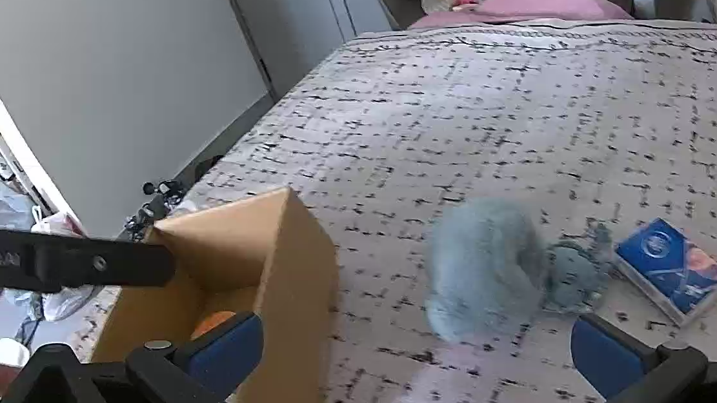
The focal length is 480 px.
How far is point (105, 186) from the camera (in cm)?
129.2
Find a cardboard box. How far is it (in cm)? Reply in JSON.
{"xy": [248, 235], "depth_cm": 39.0}
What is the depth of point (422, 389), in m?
0.300
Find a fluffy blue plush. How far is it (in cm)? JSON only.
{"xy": [485, 262], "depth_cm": 27.7}
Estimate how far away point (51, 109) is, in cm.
109.3
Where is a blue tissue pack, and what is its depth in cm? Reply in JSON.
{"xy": [657, 258], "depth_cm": 29.1}
